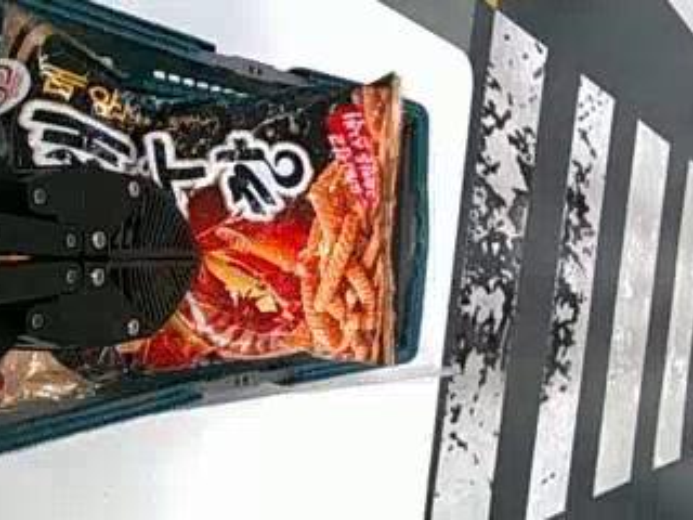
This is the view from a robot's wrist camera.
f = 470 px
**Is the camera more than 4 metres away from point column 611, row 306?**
no

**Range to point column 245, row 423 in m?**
Around 0.46 metres.

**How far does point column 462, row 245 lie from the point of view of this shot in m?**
It's about 1.85 metres away.

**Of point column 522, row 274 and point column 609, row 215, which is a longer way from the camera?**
That would be point column 609, row 215.

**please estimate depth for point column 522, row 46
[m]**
I'd estimate 2.01 metres.

